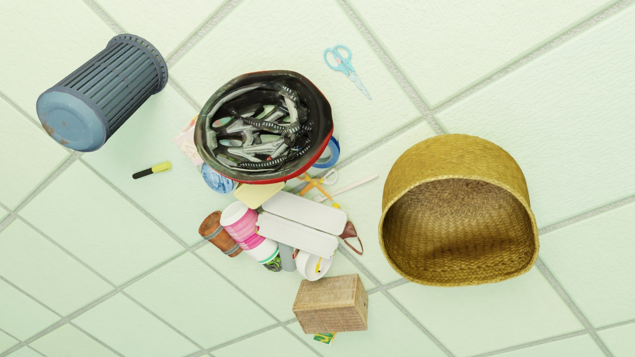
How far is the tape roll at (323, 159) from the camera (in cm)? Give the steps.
Edges: (334, 136), (315, 167)
True size across the line of sight ≈ 8.1 cm
Size in pixels = √((334 - 315)² + (167 - 136)²) = 36 px
Focal length ≈ 460 px
Depth = focal length · true size / size in pixels = 460 · 8.1 / 36 = 103.5 cm
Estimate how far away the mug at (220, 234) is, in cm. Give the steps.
Edges: (210, 214), (234, 257)
True size across the line of sight ≈ 13.2 cm
Size in pixels = √((234 - 210)² + (257 - 214)²) = 49 px
Depth = focal length · true size / size in pixels = 460 · 13.2 / 49 = 123.9 cm
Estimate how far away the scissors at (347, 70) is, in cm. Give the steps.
Edges: (322, 56), (371, 97)
True size across the line of sight ≈ 12.4 cm
Size in pixels = √((371 - 322)² + (97 - 56)²) = 64 px
Depth = focal length · true size / size in pixels = 460 · 12.4 / 64 = 89.1 cm
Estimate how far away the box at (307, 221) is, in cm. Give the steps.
Edges: (262, 204), (342, 232)
True size across the line of sight ≈ 20.6 cm
Size in pixels = √((342 - 262)² + (232 - 204)²) = 85 px
Depth = focal length · true size / size in pixels = 460 · 20.6 / 85 = 111.5 cm
